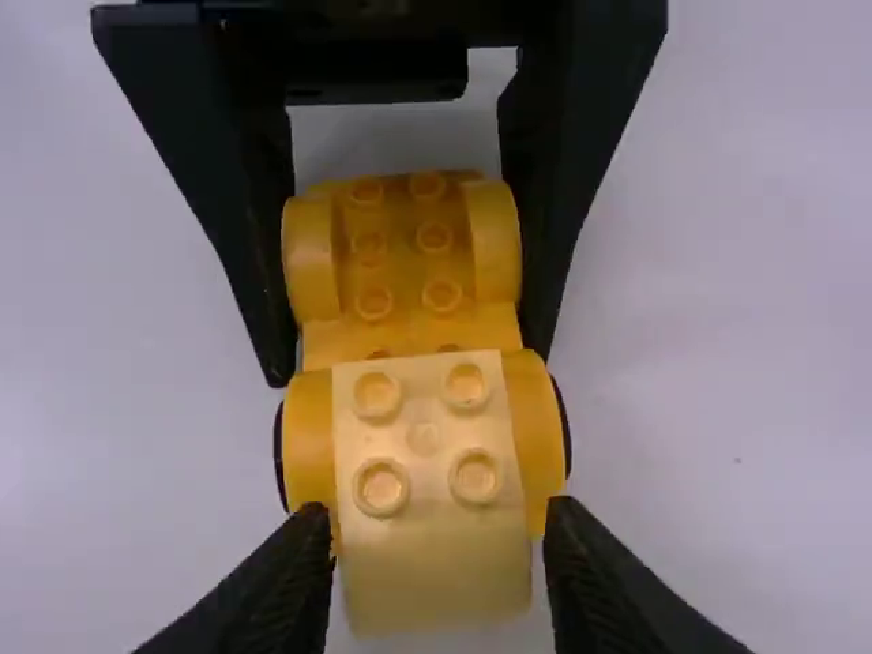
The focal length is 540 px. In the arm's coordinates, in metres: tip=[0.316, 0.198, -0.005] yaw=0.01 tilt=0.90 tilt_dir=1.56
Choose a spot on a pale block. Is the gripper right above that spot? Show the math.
Pale block: pixel (431, 435)
Where the gripper would land: (441, 529)
Offset right in the picture ≈ -0.002 m
Offset up in the picture ≈ 0.016 m
Picture right, in the arm's axes = (cos(yaw), sin(yaw)) = (cos(0.01), sin(0.01)) = (1.000, 0.010)
Picture up, in the arm's axes = (-sin(yaw), cos(yaw)) = (-0.010, 1.000)
Move = offset right * picture right + offset up * picture up = -0.002 * (1.000, 0.010) + 0.016 * (-0.010, 1.000) = (-0.002, 0.016) m
Goal = tip + move = (0.316, 0.198) + (-0.002, 0.016) = (0.314, 0.214) m
Distance to move = sqrt((-0.002)^2 + 0.016^2) = 0.016 m
Lined up (within 0.02 m)? 0.016 < 0.02, so yes
